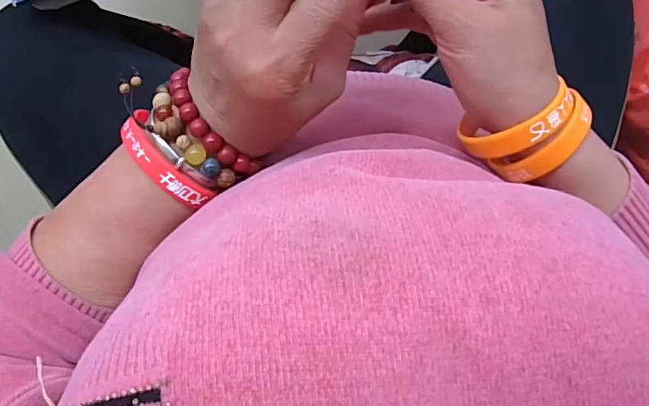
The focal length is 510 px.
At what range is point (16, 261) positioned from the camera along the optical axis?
24.4 centimetres

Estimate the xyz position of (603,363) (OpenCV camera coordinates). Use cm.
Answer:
(8.4, 4.6, 13.1)

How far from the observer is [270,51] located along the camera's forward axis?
19.9 cm

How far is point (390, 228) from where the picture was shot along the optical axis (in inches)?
6.30

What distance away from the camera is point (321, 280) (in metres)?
0.146

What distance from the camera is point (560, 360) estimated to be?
0.134 m

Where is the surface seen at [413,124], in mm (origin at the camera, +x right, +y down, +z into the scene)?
(51, -45, 287)

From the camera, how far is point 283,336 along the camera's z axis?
0.439 feet

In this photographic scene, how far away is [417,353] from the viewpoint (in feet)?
0.451

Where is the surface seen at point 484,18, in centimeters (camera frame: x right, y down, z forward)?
(6.9, -8.3, 20.8)

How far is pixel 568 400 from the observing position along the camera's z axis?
12.9 cm

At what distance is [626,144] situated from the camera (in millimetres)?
618
